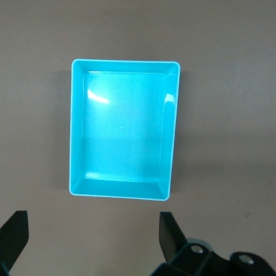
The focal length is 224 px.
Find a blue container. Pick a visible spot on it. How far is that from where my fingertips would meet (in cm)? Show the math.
Where the fingertips would meet: pixel (93, 224), depth ~ 16.4 cm
Blue container: pixel (123, 132), depth ~ 61.4 cm
Ahead = object depth - fingertip depth = 61.4 - 16.4 = 45.0 cm
Right of the fingertips ~ 5.3 cm
Down from the fingertips ~ -8.4 cm
Total distance = sqrt(ahead**2 + right**2 + down**2) = sqrt(45.0**2 + 5.3**2 + (-8.4)**2) = 46.1 cm
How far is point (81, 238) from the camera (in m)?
0.666
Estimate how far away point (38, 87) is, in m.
0.611
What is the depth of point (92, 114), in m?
0.613
